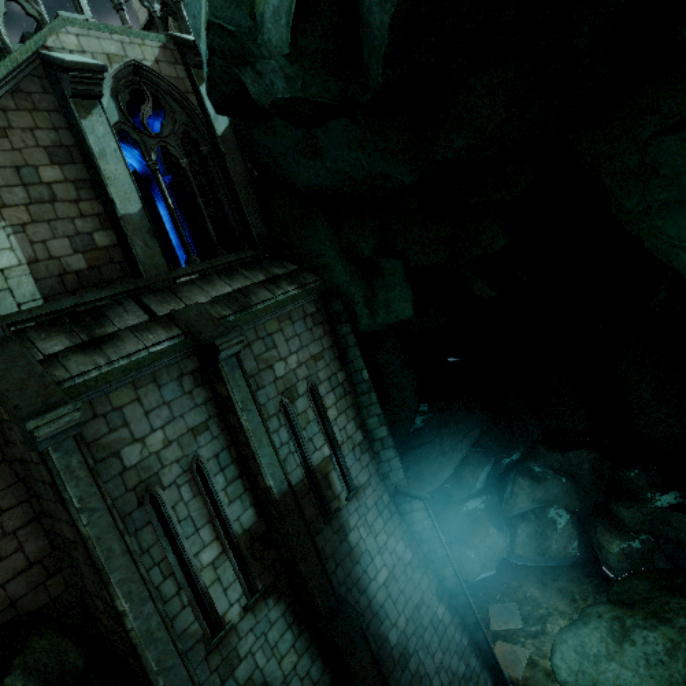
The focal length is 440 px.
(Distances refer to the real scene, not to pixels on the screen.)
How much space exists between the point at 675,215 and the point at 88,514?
33.6 ft

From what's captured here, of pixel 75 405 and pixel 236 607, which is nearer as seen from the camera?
pixel 75 405

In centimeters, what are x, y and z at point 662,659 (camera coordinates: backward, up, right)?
(-855, -588, 590)

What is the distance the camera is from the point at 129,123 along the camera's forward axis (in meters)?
9.10

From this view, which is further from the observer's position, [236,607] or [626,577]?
[626,577]

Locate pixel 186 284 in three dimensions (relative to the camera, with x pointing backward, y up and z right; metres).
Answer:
(-9.04, 1.24, -3.30)

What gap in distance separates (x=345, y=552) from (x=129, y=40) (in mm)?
12599

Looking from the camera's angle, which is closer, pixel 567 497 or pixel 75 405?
pixel 75 405

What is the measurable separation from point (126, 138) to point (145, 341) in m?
7.37

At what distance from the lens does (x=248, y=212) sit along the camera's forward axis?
10.8 meters

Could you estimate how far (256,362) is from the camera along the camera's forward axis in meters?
9.49

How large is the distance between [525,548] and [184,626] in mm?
15124

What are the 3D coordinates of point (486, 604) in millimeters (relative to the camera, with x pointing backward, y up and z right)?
(-17515, -10180, 5538)

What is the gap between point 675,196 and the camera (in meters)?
7.28

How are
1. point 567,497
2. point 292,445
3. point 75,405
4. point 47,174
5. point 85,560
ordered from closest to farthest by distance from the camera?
point 75,405, point 85,560, point 47,174, point 292,445, point 567,497

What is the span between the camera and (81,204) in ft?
26.6

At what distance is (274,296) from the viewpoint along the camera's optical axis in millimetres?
9871

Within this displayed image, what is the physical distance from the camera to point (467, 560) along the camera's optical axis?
1816cm

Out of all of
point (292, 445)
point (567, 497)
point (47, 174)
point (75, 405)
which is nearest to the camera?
point (75, 405)

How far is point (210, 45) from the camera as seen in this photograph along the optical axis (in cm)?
660

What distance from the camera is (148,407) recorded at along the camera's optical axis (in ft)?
24.7

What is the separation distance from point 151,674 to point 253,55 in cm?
927

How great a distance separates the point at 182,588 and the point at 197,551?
60 centimetres
